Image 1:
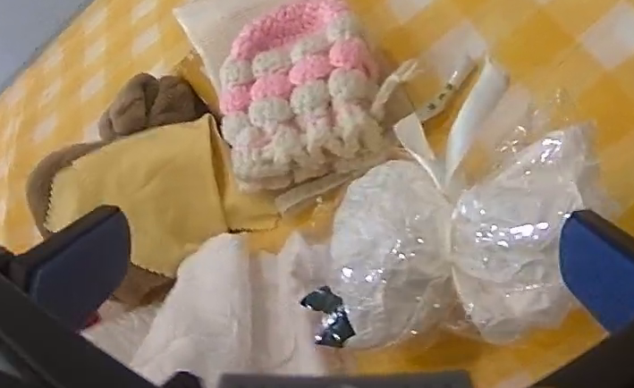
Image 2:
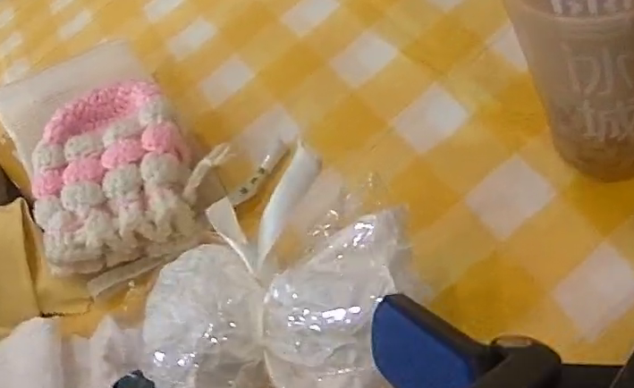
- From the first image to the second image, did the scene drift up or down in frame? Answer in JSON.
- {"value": "down"}
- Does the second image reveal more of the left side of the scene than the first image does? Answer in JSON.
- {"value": "no"}
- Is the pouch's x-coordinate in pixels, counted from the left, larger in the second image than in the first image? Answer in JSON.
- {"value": "no"}
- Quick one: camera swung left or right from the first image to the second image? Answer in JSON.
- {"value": "right"}
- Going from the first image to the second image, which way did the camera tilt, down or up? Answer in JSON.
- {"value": "up"}
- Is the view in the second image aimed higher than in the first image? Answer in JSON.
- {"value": "yes"}
